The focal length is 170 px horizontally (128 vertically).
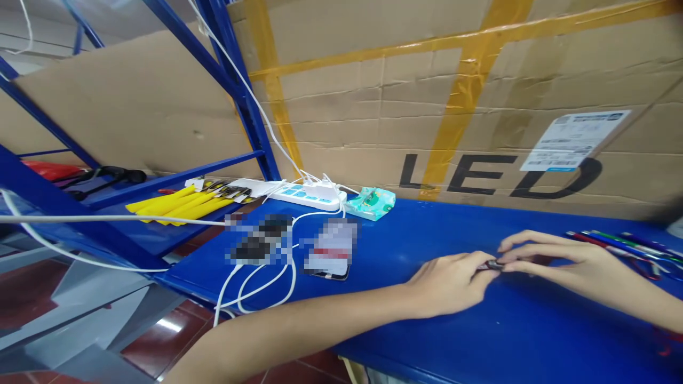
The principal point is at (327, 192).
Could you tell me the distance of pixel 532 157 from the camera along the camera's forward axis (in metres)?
0.322

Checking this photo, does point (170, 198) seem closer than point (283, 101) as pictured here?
No

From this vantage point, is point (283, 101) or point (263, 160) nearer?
point (283, 101)

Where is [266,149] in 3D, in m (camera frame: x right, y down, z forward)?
(-0.176, -0.164, 0.482)

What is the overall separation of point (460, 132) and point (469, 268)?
1.053 ft

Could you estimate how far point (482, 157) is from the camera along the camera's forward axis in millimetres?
350

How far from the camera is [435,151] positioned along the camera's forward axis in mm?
374

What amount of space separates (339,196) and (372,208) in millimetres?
92

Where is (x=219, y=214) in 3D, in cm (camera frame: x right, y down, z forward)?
(-29.6, 7.9, 45.9)

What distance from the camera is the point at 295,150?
47.9 centimetres

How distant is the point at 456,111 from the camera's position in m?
0.312

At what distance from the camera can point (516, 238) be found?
0.216 metres

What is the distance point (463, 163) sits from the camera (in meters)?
0.371

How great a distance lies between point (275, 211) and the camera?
477 millimetres

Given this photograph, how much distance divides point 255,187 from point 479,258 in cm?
53.8

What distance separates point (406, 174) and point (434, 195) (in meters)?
0.108

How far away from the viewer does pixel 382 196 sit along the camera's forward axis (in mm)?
437

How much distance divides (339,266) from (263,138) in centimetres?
44.6

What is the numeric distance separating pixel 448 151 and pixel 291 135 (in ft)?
1.242

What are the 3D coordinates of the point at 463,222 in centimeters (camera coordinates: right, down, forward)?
(34.6, 10.2, 43.0)
